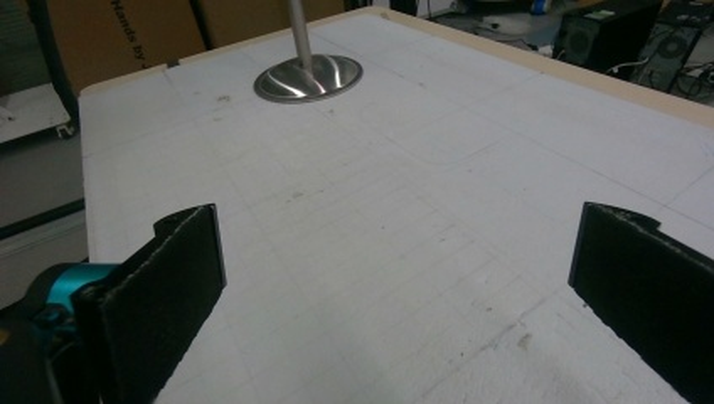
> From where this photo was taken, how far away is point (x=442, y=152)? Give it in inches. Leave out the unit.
13.3
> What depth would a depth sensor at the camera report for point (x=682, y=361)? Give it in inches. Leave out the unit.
2.4
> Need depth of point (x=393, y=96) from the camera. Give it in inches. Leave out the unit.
16.9
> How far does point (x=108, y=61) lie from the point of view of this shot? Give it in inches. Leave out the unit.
47.5
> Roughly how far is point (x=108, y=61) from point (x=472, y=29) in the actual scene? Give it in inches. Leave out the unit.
81.5
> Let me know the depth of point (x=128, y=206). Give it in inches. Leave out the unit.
12.8
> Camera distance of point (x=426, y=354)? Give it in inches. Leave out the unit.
7.8
